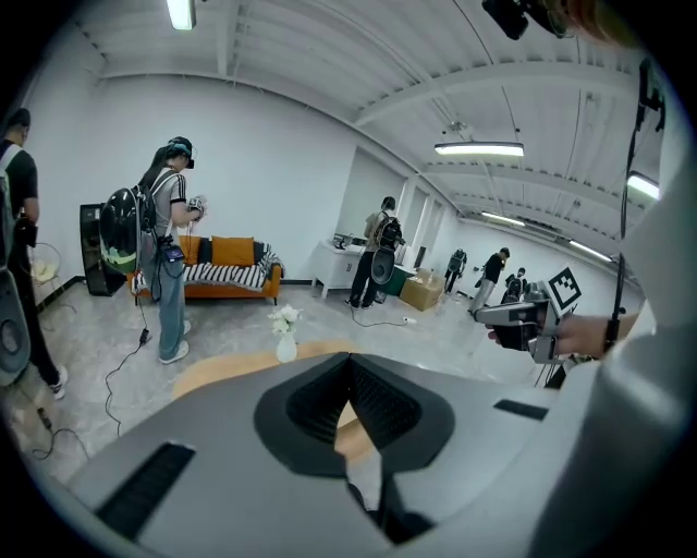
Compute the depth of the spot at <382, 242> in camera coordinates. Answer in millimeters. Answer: 2107 mm
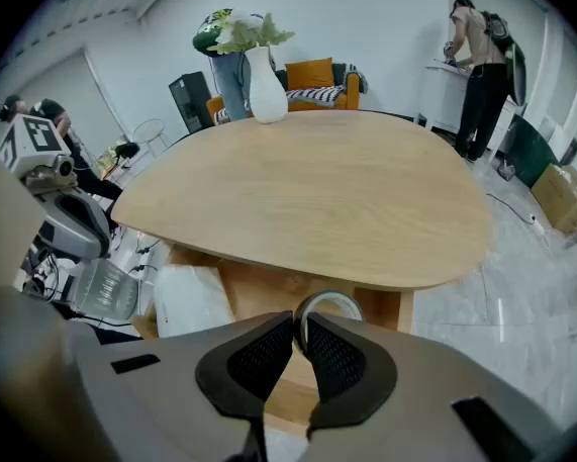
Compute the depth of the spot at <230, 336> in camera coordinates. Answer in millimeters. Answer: 67 mm
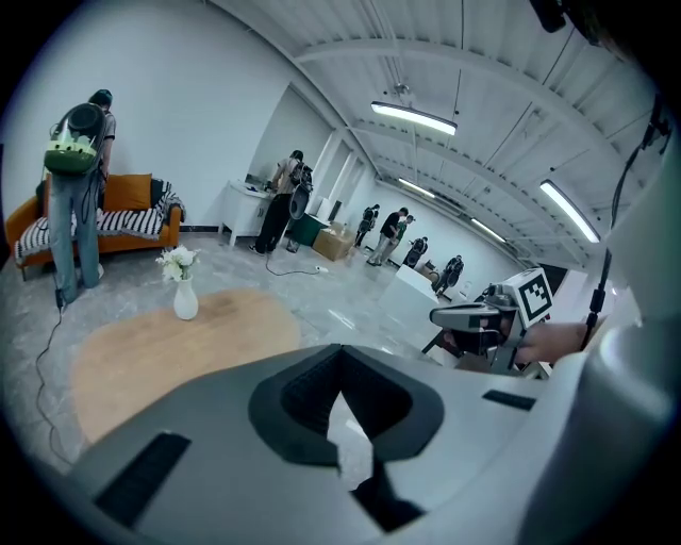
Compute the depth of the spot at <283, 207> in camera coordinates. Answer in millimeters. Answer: 1964 mm
